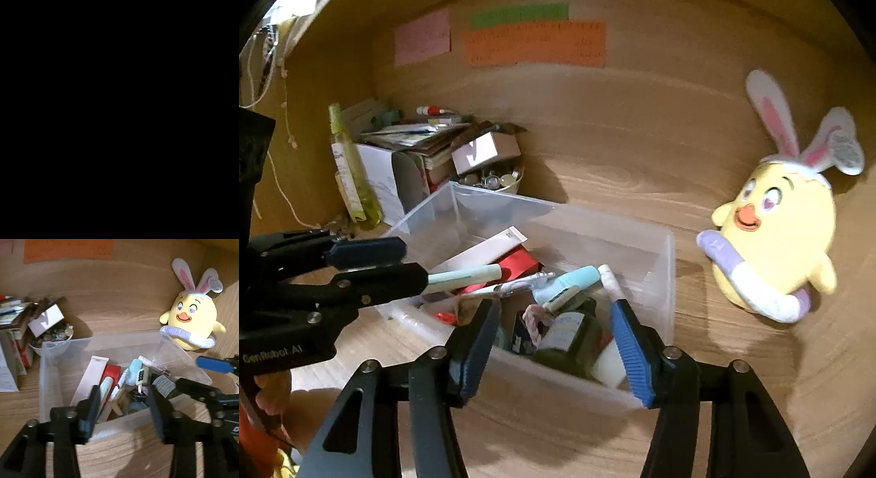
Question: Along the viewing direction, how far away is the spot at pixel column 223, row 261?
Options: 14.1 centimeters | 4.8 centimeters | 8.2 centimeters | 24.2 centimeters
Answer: 24.2 centimeters

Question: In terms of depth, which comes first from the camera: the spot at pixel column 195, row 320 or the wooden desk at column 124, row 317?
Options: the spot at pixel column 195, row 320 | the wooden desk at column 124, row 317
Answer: the spot at pixel column 195, row 320

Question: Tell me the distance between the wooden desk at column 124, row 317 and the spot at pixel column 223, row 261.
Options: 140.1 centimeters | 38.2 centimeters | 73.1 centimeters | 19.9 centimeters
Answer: 38.2 centimeters

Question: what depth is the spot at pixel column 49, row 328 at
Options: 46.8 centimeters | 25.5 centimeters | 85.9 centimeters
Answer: 25.5 centimeters

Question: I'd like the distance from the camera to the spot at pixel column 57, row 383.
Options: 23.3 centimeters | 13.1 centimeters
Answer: 23.3 centimeters

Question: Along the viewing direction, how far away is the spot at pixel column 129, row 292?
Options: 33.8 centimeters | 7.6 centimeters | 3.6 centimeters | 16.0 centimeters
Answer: 33.8 centimeters

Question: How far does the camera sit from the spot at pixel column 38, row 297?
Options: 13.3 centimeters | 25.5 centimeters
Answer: 25.5 centimeters

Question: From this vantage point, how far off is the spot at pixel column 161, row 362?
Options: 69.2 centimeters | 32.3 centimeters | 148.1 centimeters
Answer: 32.3 centimeters

